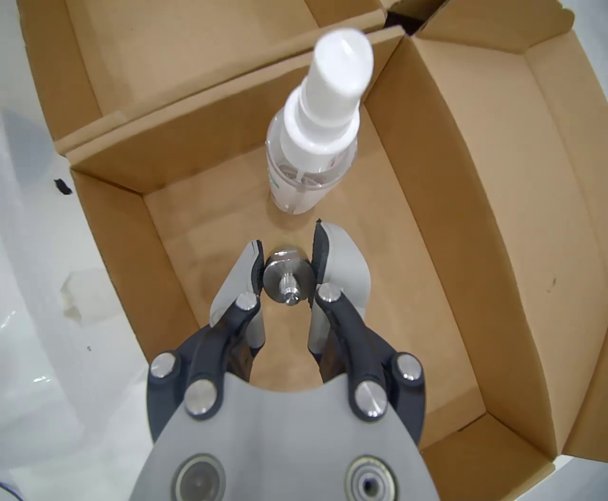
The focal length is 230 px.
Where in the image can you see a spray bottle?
[316,142]

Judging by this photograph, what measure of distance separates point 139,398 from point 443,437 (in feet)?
0.912

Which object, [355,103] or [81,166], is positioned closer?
[355,103]

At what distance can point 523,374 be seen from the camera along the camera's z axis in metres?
0.148

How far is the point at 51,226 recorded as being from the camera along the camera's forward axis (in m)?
0.181

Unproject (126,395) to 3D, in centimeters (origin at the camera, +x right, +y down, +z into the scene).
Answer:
(-14.5, 13.2, 18.1)

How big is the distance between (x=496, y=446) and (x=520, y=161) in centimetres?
23.3

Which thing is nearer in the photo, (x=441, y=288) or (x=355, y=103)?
(x=355, y=103)

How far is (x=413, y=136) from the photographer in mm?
162

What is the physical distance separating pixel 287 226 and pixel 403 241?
10.2 cm

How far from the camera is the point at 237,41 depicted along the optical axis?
188 mm

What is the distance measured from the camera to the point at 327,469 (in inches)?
1.76

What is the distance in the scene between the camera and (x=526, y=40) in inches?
7.14

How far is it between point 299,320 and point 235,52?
23.6 cm

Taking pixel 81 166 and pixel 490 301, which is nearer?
pixel 81 166

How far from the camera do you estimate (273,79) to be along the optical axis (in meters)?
0.125

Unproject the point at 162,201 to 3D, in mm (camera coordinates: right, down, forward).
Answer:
(-110, -32, 183)

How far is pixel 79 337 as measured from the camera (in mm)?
181
